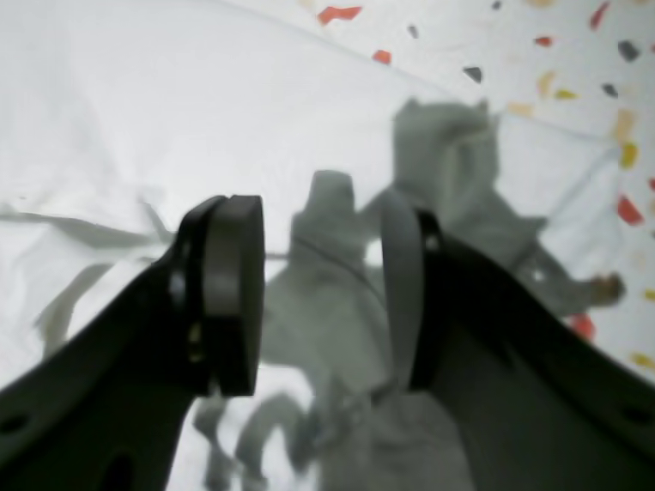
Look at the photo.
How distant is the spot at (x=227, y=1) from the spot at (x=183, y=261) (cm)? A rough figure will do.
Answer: Around 19 centimeters
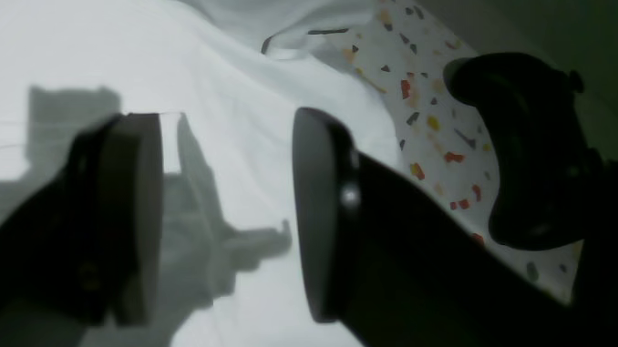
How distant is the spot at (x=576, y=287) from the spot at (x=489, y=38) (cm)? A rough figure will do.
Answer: Around 20 centimeters
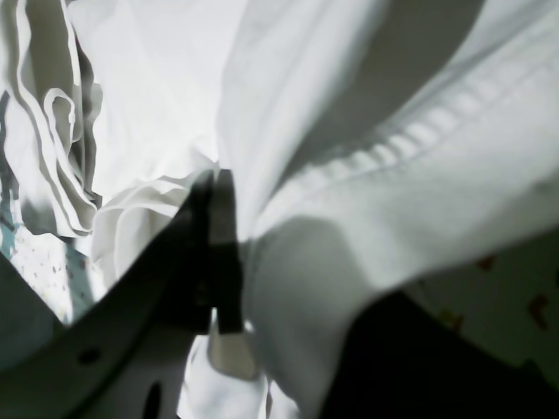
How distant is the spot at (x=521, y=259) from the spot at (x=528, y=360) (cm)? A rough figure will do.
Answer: Around 4 centimeters
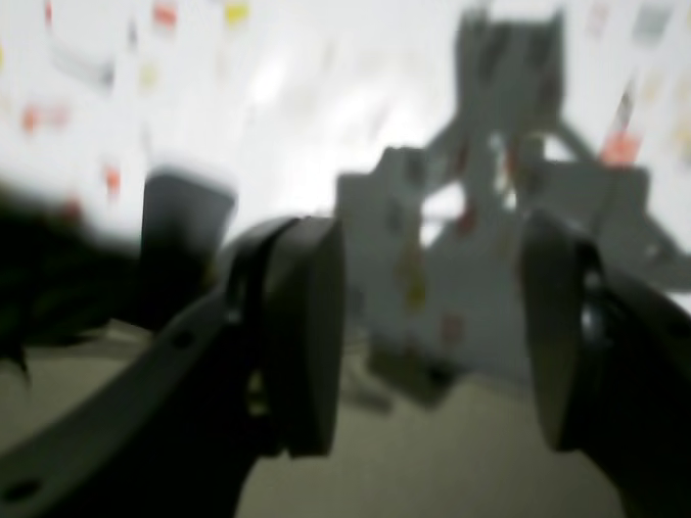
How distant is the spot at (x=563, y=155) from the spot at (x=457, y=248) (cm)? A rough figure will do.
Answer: Around 5 centimeters
